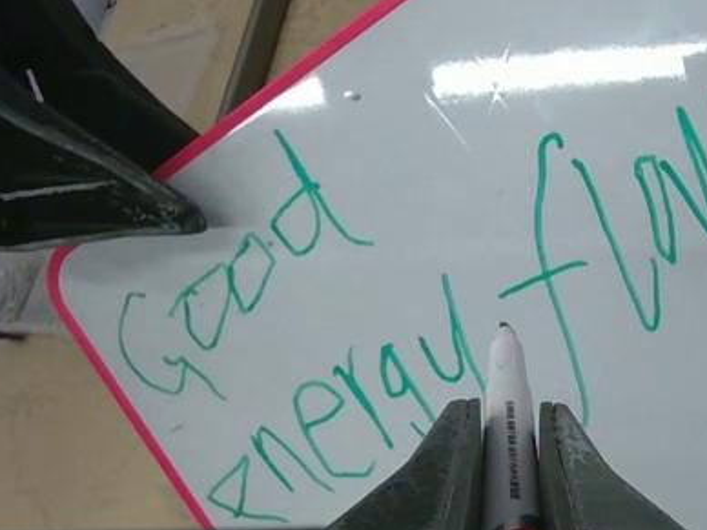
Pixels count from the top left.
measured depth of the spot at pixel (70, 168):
33.8 cm.
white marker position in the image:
(503, 403)
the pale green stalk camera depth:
No pale green stalk in view.
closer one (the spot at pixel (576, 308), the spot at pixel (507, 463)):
The spot at pixel (507, 463).
